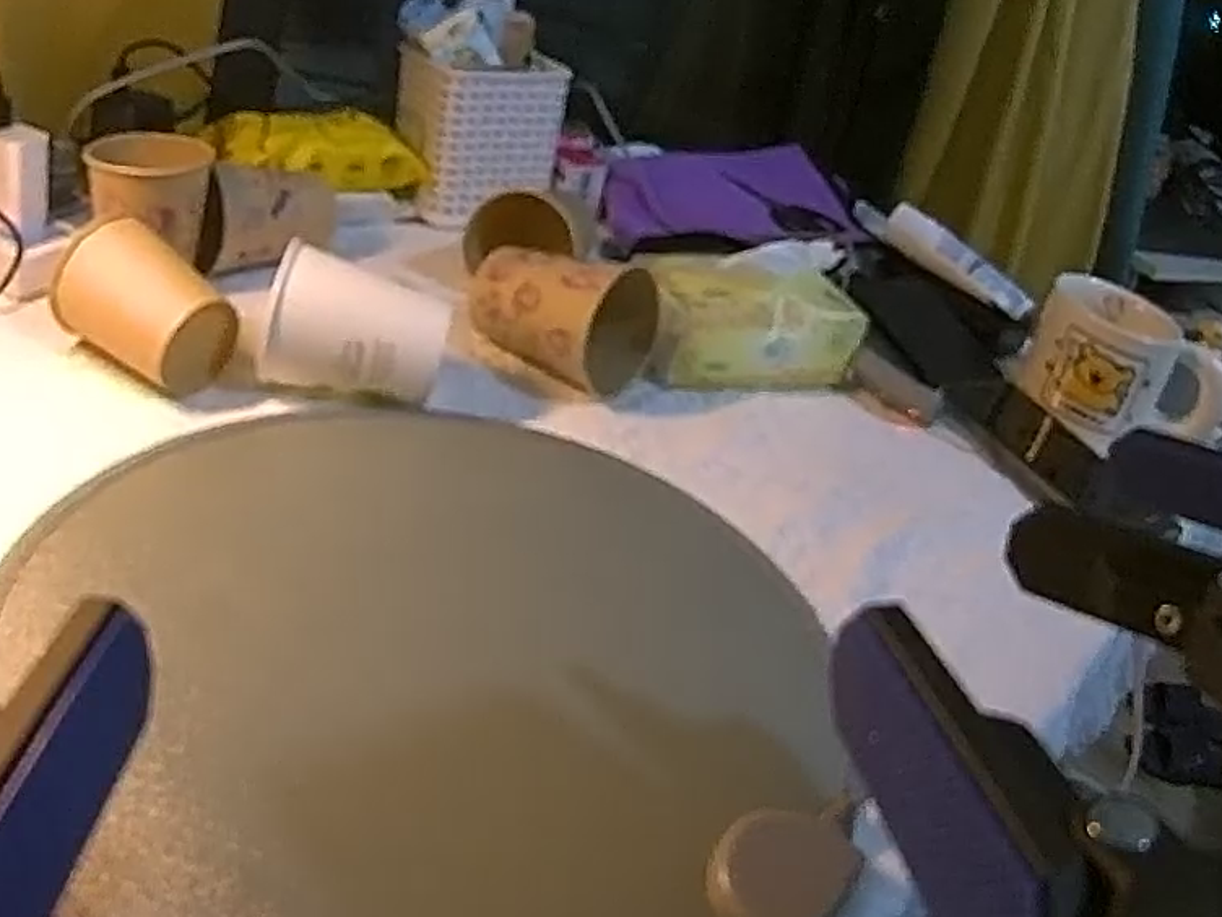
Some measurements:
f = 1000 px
The scene depth at the brown cup at pixel (x=574, y=321) is four hundred eighty-nine millimetres.
The scene depth at the white cup at pixel (x=340, y=327) is four hundred fifty-four millimetres.
The brown cup at pixel (x=574, y=321) has a width of fifty-eight millimetres.
